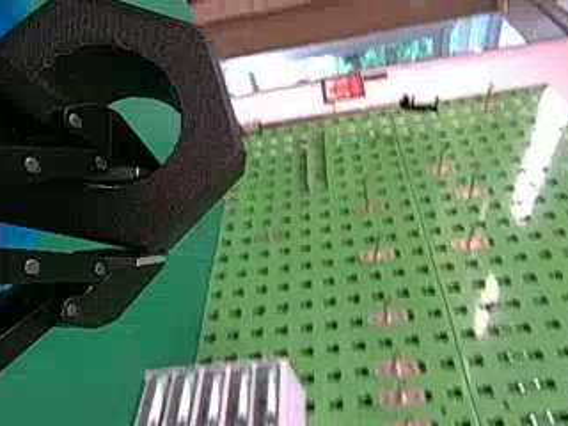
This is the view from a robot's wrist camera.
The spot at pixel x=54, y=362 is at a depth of 44.8 cm.
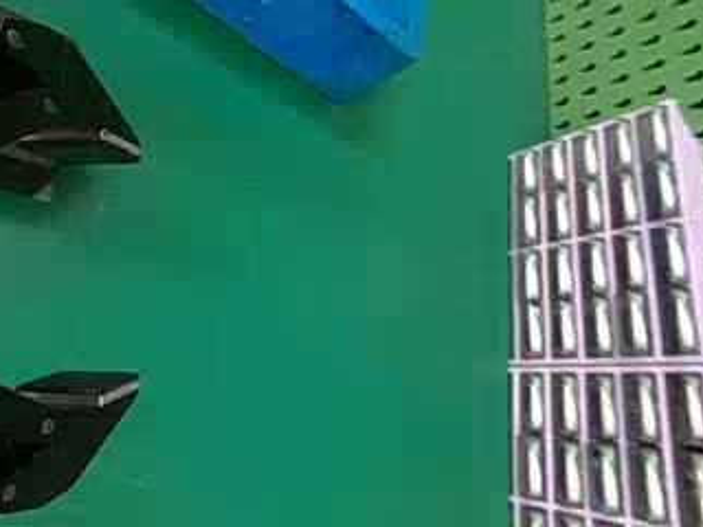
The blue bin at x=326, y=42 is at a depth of 41.5 cm.
